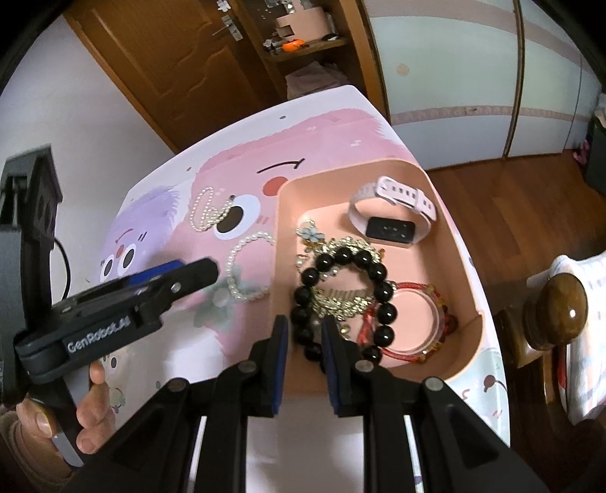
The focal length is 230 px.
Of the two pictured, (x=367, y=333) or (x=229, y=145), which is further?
(x=229, y=145)

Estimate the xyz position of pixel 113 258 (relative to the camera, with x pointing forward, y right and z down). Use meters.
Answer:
(0.371, -0.403, -0.005)

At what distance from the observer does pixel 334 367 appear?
75 millimetres

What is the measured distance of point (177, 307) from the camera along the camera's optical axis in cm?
23.9

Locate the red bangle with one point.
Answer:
(411, 322)

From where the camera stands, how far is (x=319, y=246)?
8.03 inches

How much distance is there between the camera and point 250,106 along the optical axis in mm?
1192

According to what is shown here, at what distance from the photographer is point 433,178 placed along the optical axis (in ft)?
3.222

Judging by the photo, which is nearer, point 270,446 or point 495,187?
point 270,446

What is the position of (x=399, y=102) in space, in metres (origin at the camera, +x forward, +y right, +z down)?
(0.683, 0.371, -0.609)

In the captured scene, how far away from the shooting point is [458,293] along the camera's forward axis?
127 mm

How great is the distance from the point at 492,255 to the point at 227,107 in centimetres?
163.2

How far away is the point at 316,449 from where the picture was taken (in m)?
0.131

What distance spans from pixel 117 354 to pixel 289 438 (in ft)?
0.953

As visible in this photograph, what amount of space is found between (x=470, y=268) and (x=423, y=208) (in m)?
0.072

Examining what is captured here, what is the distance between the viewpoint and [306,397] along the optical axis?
0.503 ft

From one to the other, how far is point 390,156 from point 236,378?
0.267 metres

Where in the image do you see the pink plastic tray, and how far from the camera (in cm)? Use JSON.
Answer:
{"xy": [442, 253], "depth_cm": 14.8}

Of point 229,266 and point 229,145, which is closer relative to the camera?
point 229,266
